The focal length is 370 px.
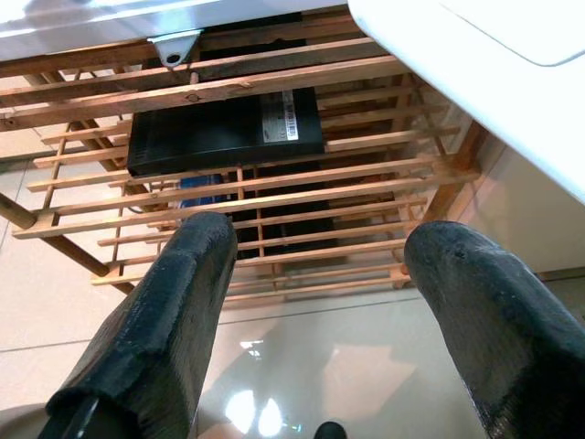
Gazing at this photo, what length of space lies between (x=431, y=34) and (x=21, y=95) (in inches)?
13.24

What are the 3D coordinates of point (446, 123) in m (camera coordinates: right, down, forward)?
(0.188, -0.116, 0.461)

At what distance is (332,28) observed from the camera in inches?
12.86

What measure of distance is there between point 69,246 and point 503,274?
63.3 cm

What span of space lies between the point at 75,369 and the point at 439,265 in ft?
0.25

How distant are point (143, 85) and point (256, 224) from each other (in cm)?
33.1

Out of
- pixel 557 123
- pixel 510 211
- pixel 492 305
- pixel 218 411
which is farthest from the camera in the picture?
pixel 218 411

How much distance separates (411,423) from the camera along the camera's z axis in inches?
27.96

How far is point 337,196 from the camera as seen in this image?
0.47m

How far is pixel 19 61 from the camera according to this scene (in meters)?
0.33

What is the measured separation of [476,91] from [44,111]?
0.33m

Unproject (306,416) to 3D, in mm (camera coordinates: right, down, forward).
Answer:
(20, 405, 734)

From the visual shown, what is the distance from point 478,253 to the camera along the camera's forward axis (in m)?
0.07

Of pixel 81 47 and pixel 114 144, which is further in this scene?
pixel 114 144

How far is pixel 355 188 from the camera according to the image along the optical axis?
1.542 ft

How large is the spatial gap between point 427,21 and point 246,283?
2.394ft

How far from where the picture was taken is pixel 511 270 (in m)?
0.07

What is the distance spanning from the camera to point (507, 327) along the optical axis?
63 mm

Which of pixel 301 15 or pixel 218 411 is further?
pixel 218 411

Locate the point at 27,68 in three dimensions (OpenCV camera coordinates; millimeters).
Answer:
(-250, -136, 337)

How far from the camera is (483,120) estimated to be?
166 millimetres

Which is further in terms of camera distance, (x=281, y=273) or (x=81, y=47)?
(x=281, y=273)

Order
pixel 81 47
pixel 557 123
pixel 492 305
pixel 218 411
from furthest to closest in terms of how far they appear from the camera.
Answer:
pixel 218 411 → pixel 81 47 → pixel 557 123 → pixel 492 305
